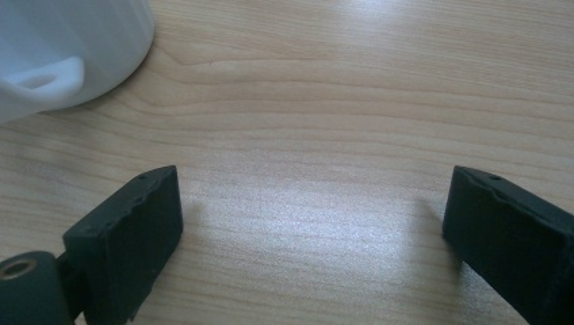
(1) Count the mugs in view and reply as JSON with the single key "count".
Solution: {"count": 1}
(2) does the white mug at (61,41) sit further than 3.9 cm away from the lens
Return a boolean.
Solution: true
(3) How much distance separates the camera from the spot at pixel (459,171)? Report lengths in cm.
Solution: 7.9
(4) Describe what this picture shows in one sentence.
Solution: Two dark gripper fingers are spread apart over a light wood-grain surface, with part of a white mug and its handle visible in the upper left corner.
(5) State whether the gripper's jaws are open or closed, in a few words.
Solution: Open, holding nothing
